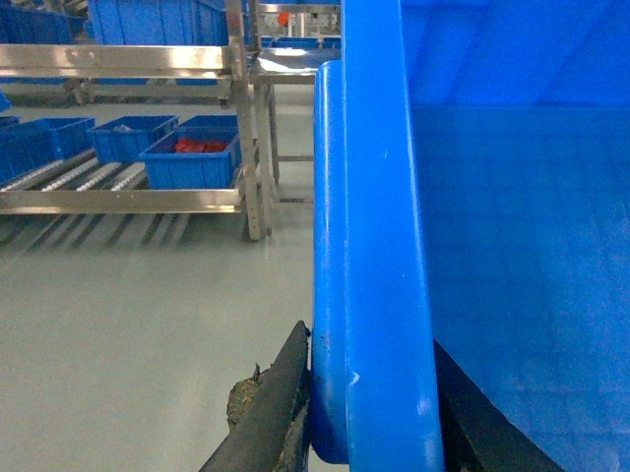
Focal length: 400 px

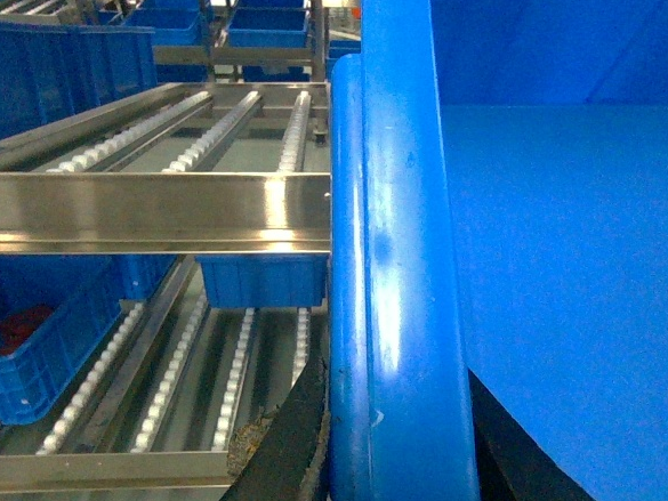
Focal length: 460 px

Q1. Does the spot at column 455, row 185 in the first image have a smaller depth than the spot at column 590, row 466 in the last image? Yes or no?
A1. No.

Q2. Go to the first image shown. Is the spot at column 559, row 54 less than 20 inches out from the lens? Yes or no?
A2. Yes.

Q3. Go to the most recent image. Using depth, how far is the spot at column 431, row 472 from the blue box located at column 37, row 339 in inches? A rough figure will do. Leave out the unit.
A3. 41

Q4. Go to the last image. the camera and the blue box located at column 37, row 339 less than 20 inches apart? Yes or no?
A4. No.

